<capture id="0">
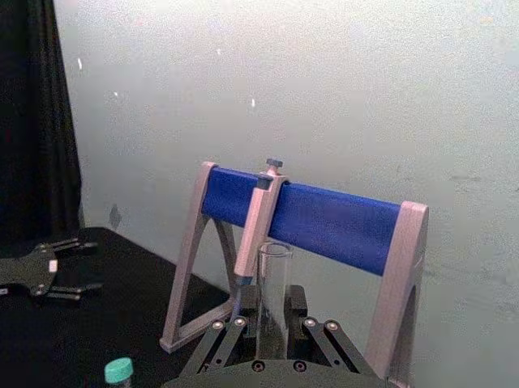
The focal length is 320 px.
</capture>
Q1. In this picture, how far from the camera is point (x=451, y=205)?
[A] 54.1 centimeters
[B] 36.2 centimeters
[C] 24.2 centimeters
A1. B

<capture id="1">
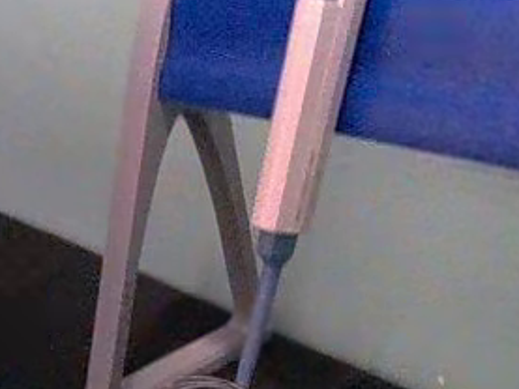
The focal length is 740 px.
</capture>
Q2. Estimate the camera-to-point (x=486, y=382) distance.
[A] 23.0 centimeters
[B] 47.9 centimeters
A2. B

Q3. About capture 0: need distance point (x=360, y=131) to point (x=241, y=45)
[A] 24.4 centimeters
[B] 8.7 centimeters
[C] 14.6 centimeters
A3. A

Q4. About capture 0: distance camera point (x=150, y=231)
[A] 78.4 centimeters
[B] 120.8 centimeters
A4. A

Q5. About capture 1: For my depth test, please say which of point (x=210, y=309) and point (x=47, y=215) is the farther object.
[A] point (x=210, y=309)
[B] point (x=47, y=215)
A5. B

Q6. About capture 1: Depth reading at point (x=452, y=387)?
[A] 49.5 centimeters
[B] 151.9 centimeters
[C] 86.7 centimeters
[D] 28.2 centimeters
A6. A

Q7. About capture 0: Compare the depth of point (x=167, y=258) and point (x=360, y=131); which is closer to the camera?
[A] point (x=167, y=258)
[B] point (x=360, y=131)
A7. B

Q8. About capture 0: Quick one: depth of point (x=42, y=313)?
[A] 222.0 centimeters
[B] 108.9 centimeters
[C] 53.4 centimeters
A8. C

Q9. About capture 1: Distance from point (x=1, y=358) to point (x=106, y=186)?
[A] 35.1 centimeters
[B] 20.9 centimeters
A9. B

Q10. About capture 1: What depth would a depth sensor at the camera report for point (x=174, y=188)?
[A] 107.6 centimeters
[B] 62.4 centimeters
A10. B

